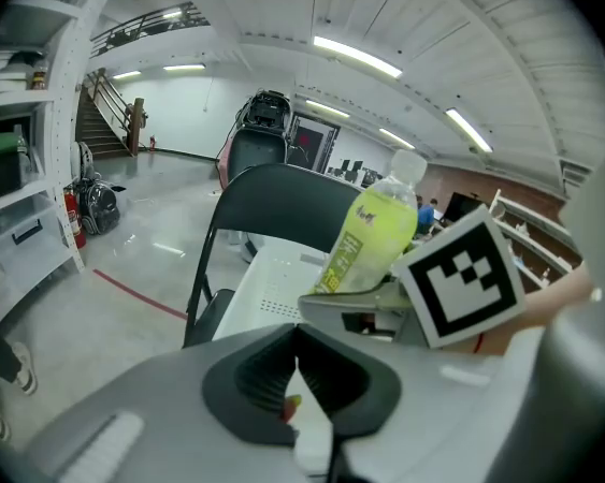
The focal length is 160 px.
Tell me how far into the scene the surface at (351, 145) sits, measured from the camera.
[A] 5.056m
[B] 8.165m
A
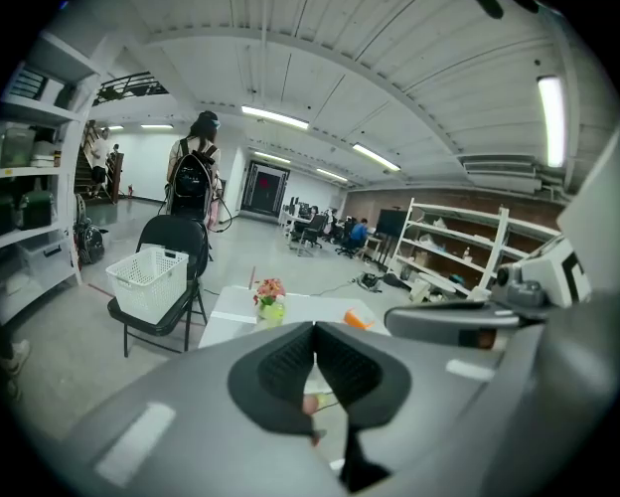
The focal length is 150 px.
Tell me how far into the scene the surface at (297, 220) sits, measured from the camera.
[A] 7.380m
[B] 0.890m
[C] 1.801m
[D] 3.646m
D
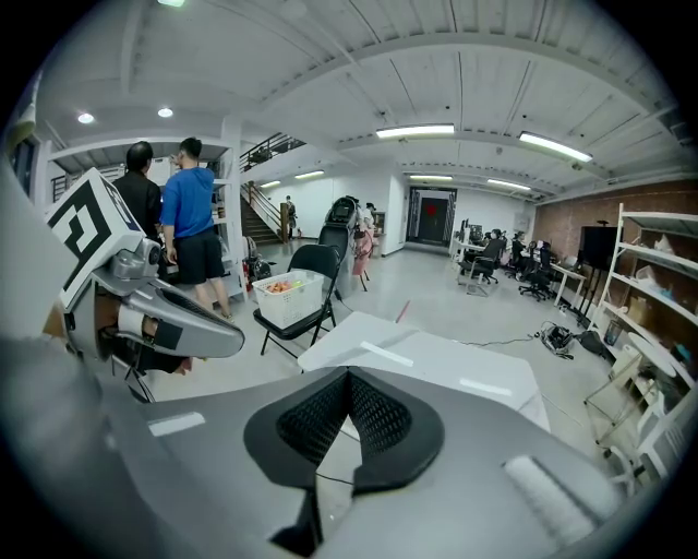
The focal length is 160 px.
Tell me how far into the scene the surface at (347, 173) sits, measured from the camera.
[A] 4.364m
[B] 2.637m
A
